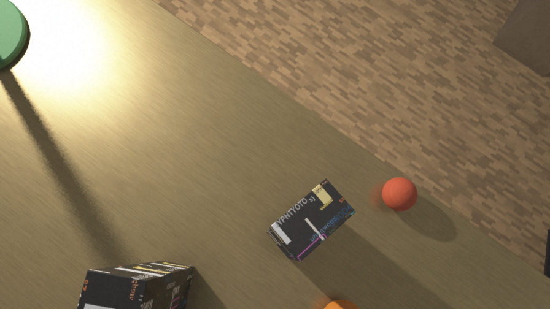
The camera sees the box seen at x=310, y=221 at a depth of 19.4 in.
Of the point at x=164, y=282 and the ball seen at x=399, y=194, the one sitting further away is the ball seen at x=399, y=194.
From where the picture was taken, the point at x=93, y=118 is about 26.4 in away.
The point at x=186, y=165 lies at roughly 26.0 in from the camera.
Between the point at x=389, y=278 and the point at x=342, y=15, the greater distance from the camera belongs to the point at x=342, y=15.
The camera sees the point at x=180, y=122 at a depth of 26.7 in.
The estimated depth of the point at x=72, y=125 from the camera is 26.2 in.
